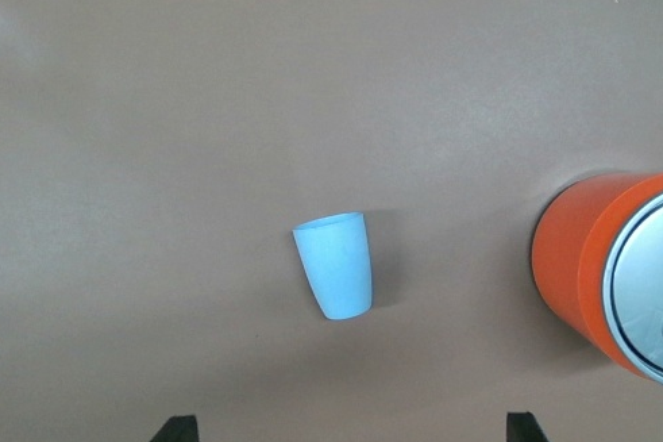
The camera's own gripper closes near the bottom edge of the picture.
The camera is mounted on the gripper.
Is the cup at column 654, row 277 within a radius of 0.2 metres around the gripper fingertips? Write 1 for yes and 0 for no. 0
